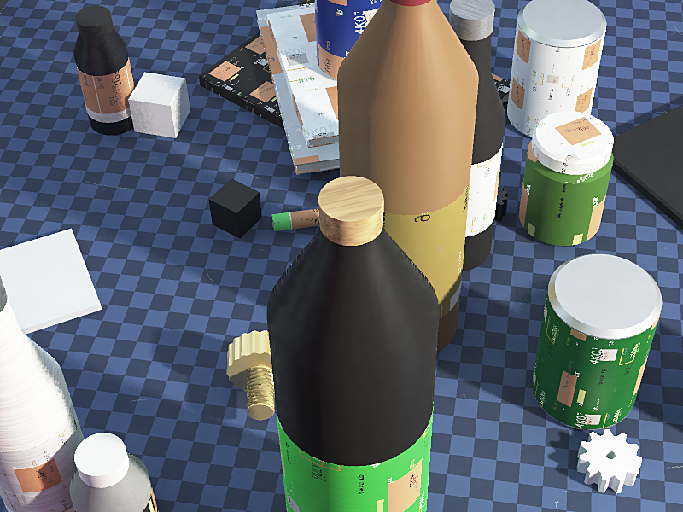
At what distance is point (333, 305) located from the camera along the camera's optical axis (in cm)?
54.2

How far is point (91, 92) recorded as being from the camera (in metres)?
1.00

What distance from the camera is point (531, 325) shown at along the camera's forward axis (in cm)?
87.3

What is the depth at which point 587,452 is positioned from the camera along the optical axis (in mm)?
776

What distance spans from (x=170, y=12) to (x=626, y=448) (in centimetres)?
65.3

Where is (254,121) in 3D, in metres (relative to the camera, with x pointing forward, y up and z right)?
(1.043, 0.123, -0.079)

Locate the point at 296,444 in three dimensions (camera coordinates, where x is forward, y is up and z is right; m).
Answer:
(0.618, -0.102, -0.024)

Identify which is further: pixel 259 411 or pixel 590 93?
pixel 590 93

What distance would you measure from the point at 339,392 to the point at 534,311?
355 millimetres

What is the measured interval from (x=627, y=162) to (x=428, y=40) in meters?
0.37

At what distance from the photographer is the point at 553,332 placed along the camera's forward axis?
2.480 feet

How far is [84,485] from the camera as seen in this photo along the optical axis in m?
0.68

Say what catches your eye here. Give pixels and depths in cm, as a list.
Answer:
- cube [160,105]: 100.3 cm
- bottle [109,478]: 66.9 cm

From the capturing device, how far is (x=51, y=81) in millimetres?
1089

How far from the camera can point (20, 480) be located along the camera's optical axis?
2.262 feet

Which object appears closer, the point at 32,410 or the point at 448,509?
the point at 32,410

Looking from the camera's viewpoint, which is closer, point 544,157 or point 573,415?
point 573,415

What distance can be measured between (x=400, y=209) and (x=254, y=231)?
24.0 cm
